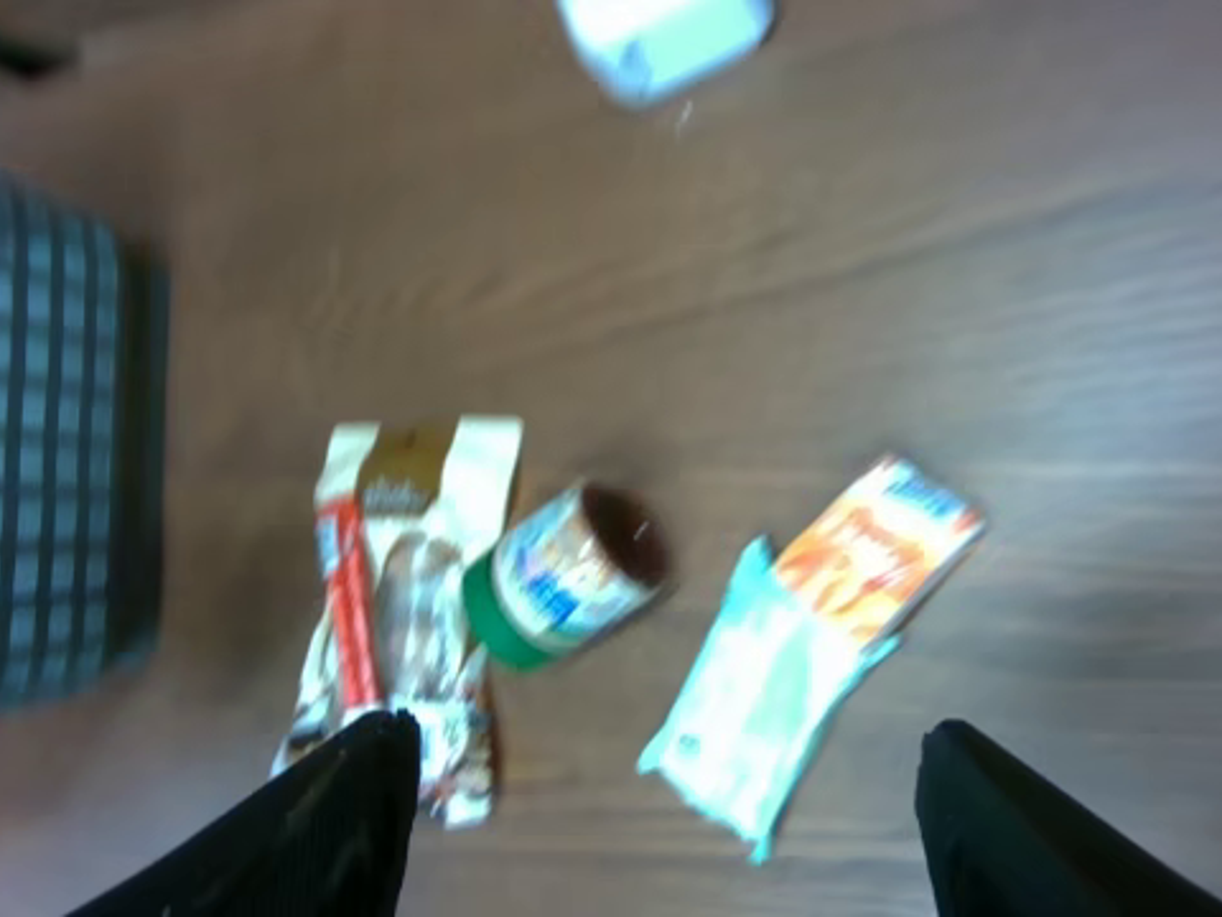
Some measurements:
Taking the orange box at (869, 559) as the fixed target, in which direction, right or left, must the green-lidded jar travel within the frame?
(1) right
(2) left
(1) right
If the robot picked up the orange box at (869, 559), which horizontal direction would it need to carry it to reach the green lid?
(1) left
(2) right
(1) left
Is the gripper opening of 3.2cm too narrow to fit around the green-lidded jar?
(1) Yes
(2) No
(1) Yes
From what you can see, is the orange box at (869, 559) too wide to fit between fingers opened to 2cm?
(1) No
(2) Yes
(2) Yes
